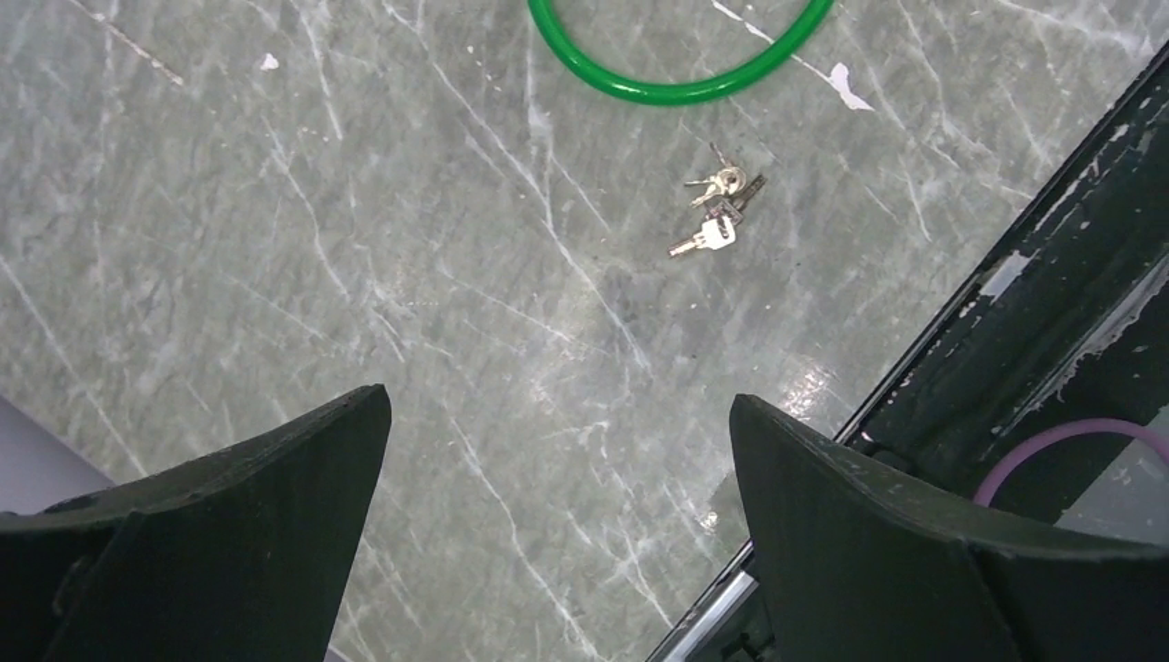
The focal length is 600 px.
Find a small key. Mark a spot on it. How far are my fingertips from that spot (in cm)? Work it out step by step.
Where the fingertips would meet: pixel (558, 404), depth ≈ 14.9 cm
Small key: pixel (716, 237), depth ≈ 35.7 cm
Ahead = object depth − fingertip depth = 35.7 − 14.9 = 20.8 cm
Right of the fingertips ≈ 8.6 cm
Down from the fingertips ≈ -7.5 cm
Total distance = √(ahead² + right² + down²) = √(20.8² + 8.6² + (-7.5)²) = 23.7 cm
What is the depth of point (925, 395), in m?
0.35
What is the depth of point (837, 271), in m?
0.35
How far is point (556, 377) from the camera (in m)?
0.39
